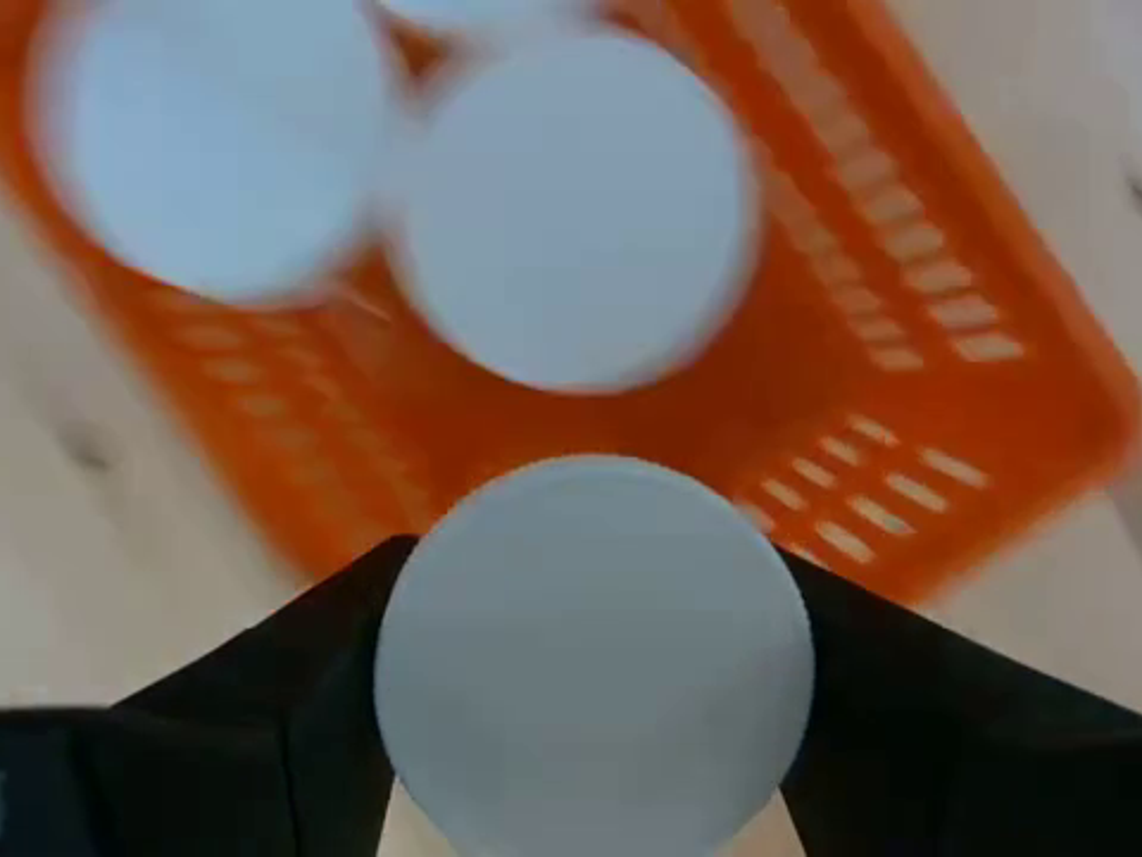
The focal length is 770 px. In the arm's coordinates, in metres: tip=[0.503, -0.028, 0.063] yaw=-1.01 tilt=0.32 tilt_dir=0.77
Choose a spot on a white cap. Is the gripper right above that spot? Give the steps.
White cap: pixel (595, 665)
Going straight down, the gripper lands at: (581, 571)
Offset right in the picture ~ 0.001 m
Offset up in the picture ~ -0.003 m
Picture right, in the arm's axes = (cos(yaw), sin(yaw)) = (cos(-1.01), sin(-1.01)) = (0.532, -0.847)
Picture up, in the arm's axes = (-sin(yaw), cos(yaw)) = (0.847, 0.532)
Move = offset right * picture right + offset up * picture up = 0.001 * (0.532, -0.847) + (-0.003) * (0.847, 0.532) = (-0.002, -0.002) m
Target = tip + move = (0.503, -0.028) + (-0.002, -0.002) = (0.501, -0.030) m
Length of the move = sqrt((-0.002)**2 + (-0.002)**2) = 0.003 m
Lined up (within 0.02 m)? 0.003 < 0.02, so yes
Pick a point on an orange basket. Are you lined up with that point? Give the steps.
Orange basket: pixel (902, 405)
Going straight down, the gripper lands at: (581, 571)
Offset right in the picture ~ 0.063 m
Offset up in the picture ~ 0.023 m
Picture right, in the arm's axes = (cos(yaw), sin(yaw)) = (cos(-1.01), sin(-1.01)) = (0.532, -0.847)
Picture up, in the arm's axes = (-sin(yaw), cos(yaw)) = (0.847, 0.532)
Move = offset right * picture right + offset up * picture up = 0.063 * (0.532, -0.847) + 0.023 * (0.847, 0.532) = (0.053, -0.041) m
Target = tip + move = (0.503, -0.028) + (0.053, -0.041) = (0.556, -0.069) m
Length of the move = sqrt(0.053**2 + (-0.041)**2) = 0.067 m
Lined up (within 0.02 m)? 0.067 >= 0.02, so no
